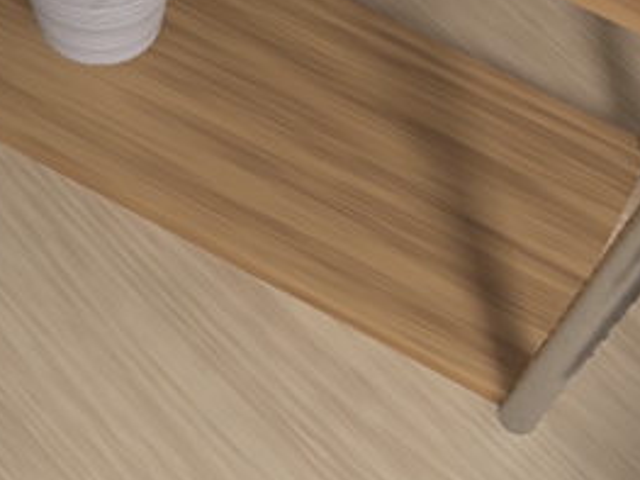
Is the surface at (6, 8) nearer than 100cm to the camera or not? Reply YES or NO.
=> YES
Say the depth of the surface at (397, 466). I need it in cm.
=> 52cm
distance camera the surface at (341, 305)
I need it in cm.
=> 54cm
Say the depth of the surface at (283, 191). I need it in cm.
=> 57cm
Need depth of the surface at (431, 296) from the camera. I need it in cm.
=> 55cm
Please tell me the depth of the surface at (169, 408) as seen from the camera. I need it in cm.
=> 52cm
